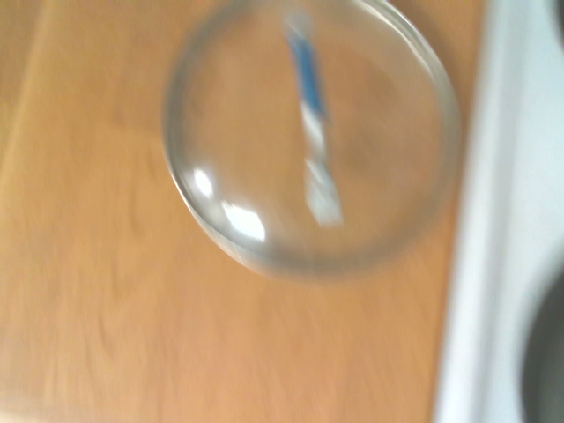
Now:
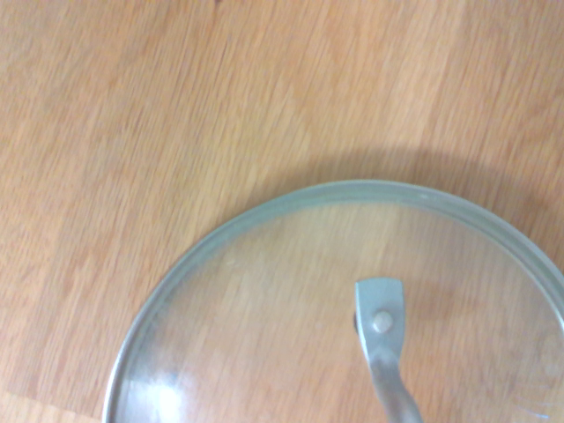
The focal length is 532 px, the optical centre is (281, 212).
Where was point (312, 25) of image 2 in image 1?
out of view
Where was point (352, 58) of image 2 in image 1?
out of view
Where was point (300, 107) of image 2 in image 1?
out of view
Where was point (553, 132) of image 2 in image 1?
out of view
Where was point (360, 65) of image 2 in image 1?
out of view
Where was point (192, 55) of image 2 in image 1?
out of view
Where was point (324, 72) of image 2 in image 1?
out of view
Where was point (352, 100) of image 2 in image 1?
out of view
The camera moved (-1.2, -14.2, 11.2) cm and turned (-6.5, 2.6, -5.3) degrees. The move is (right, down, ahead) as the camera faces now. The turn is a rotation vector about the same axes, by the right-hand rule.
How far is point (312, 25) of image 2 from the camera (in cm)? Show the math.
Match in image 1: out of view, so can't triangulate
Depth ≈ 18.4 cm
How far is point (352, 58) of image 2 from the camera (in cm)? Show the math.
Match in image 1: out of view, so can't triangulate
Depth ≈ 18.5 cm
